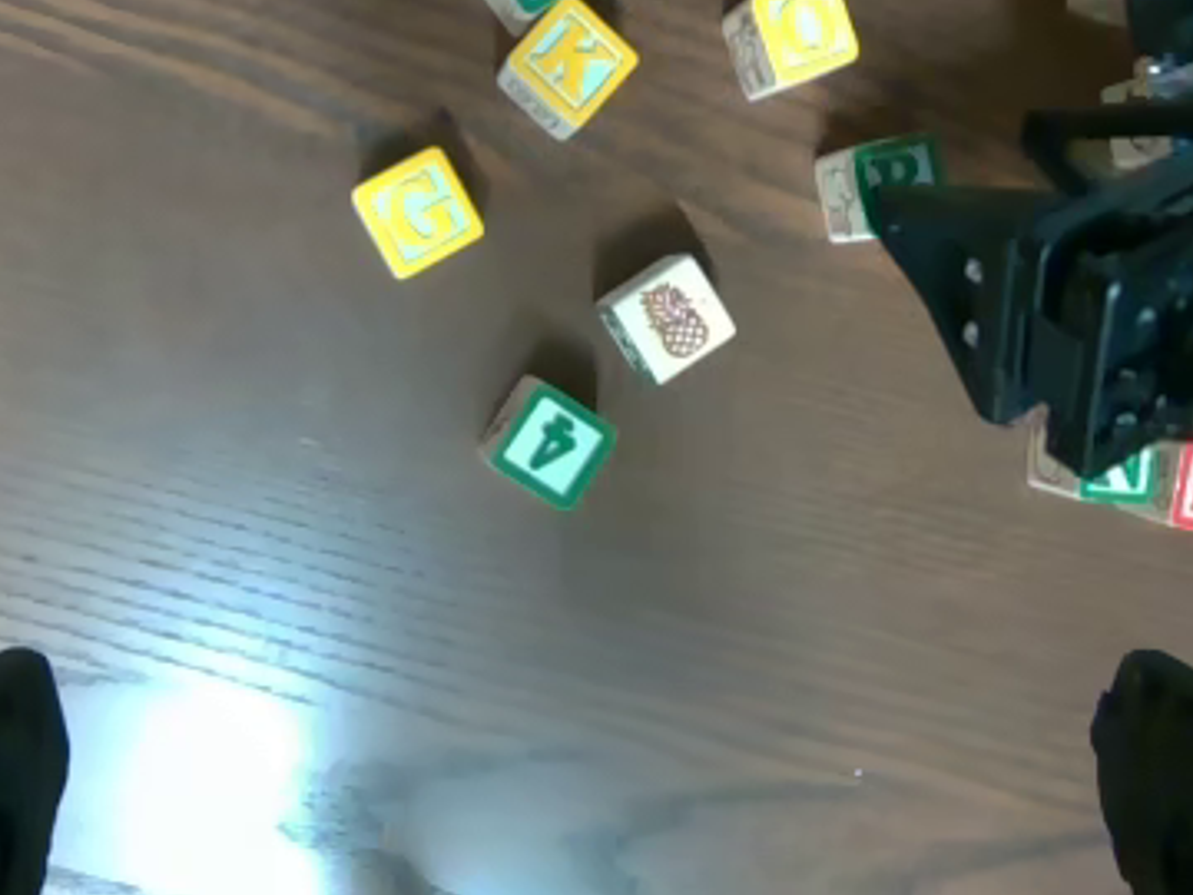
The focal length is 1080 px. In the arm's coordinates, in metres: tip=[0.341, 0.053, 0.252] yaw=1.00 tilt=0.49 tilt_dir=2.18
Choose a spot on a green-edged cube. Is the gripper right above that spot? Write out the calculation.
Green-edged cube: at (545, 442)
Where the gripper would land: (405, 434)
Gap right in the picture ≈ 0.040 m
Gap up in the picture ≈ 0.000 m
Picture right, in the arm's axes = (cos(yaw), sin(yaw)) = (cos(1.00), sin(1.00)) = (0.540, 0.841)
Picture up, in the arm's axes = (-sin(yaw), cos(yaw)) = (-0.841, 0.540)
Move = gap right * picture right + gap up * picture up = 0.040 * (0.540, 0.841) + 0.000 * (-0.841, 0.540) = (0.022, 0.034) m
Target = tip + move = (0.341, 0.053) + (0.022, 0.034) = (0.363, 0.087) m
Length of the move = sqrt(0.022^2 + 0.034^2) = 0.040 m
Lined up (within 0.02 m)? 0.040 >= 0.02, so no
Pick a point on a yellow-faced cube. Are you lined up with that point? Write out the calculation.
Yellow-faced cube: at (412, 200)
Where the gripper would land: (405, 434)
Gap right in the picture ≈ 0.000 m
Gap up in the picture ≈ 0.072 m
Picture right, in the arm's axes = (cos(yaw), sin(yaw)) = (cos(1.00), sin(1.00)) = (0.540, 0.841)
Picture up, in the arm's axes = (-sin(yaw), cos(yaw)) = (-0.841, 0.540)
Move = gap right * picture right + gap up * picture up = 0.000 * (0.540, 0.841) + 0.072 * (-0.841, 0.540) = (-0.061, 0.039) m
Target = tip + move = (0.341, 0.053) + (-0.061, 0.039) = (0.280, 0.092) m
Length of the move = sqrt((-0.061)^2 + 0.039^2) = 0.072 m
Lined up (within 0.02 m)? 0.072 >= 0.02, so no
